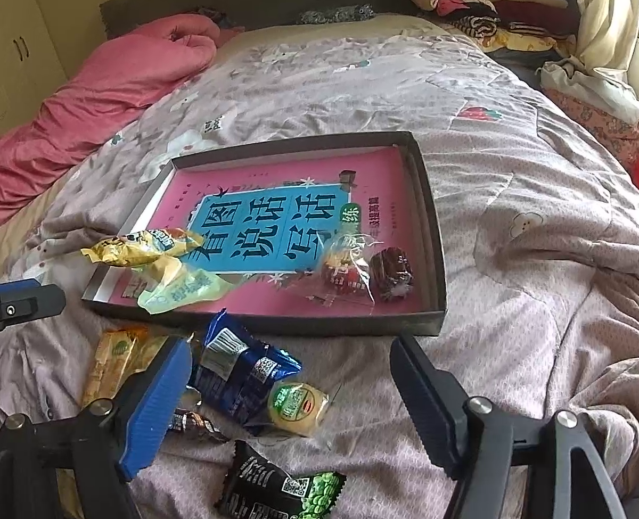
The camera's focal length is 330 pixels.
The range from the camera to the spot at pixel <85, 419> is 6 centimeters.
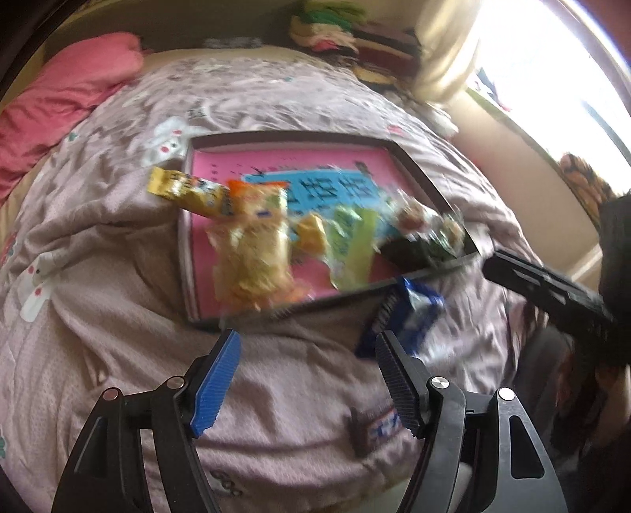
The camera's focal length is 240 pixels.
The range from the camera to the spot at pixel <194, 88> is 40 centimeters.
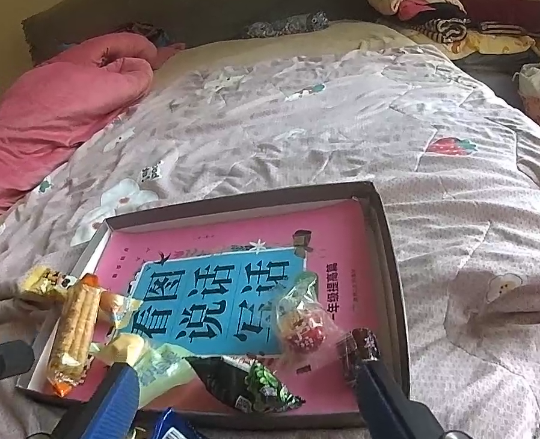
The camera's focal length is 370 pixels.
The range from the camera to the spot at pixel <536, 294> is 23 centimeters.
